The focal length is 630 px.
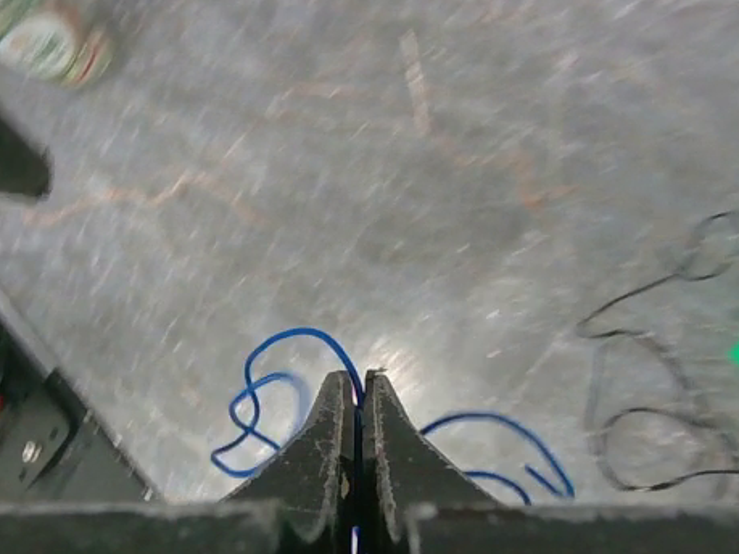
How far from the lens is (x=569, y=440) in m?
0.327

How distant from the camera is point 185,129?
0.451 m

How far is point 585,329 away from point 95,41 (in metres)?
0.401

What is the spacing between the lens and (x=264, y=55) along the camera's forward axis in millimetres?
437

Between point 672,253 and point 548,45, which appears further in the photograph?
point 548,45

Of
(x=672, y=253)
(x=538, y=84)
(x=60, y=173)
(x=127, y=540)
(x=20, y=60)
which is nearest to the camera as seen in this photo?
(x=127, y=540)

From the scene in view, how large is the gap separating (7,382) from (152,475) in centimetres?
14.4

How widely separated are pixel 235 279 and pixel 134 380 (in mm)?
104

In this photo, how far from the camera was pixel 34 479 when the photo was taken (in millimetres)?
440

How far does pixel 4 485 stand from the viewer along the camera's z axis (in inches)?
17.71

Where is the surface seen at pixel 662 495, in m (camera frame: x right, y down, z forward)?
(0.147, 0.109, 0.307)

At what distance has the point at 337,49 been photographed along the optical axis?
0.417 metres

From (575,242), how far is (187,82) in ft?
0.961

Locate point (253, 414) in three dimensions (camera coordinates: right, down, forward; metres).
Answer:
(-0.073, 0.087, 0.395)

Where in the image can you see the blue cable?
[255, 385]

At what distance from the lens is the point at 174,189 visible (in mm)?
446

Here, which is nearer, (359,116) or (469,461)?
(469,461)

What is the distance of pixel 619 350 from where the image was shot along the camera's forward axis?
326mm
